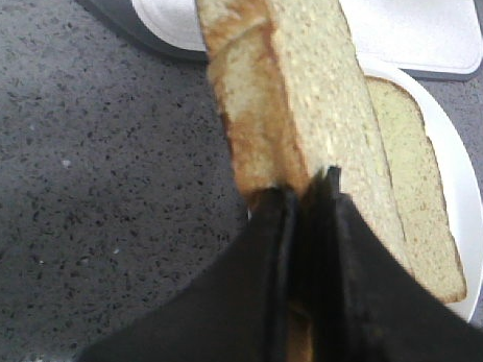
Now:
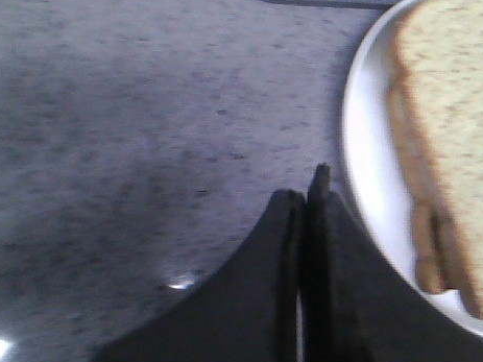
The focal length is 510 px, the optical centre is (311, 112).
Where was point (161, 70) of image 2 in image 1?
[56, 129]
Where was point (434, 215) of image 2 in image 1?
hidden
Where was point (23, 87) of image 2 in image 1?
out of view
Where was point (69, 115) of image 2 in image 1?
out of view
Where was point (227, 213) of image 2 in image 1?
[121, 275]
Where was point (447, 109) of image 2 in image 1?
hidden
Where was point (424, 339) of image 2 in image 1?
on the gripper
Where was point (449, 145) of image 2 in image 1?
hidden
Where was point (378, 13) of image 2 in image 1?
hidden
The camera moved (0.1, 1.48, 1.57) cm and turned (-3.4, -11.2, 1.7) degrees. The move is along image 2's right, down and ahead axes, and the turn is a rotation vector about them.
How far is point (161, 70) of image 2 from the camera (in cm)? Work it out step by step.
Match in image 1: (56, 129)
Lens distortion: small
Without the rotation = (56, 129) rotated by (3.4, 11.2, -1.7) degrees = (171, 104)
Shift in y = 104 - 70 = 34 px
Pixels from centre = 104 - 112 = -8 px
Depth = (focal length · move down - pixels from centre · move ahead) / shift = (510 · 1.48 - (-8) · 1.57) / 34 = (754.8 - (-12.56)) / 34 = 767.36 / 34 = 22.6 cm
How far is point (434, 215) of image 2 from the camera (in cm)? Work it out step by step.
Match in image 1: hidden, so can't triangulate
Depth ≈ 24.4 cm
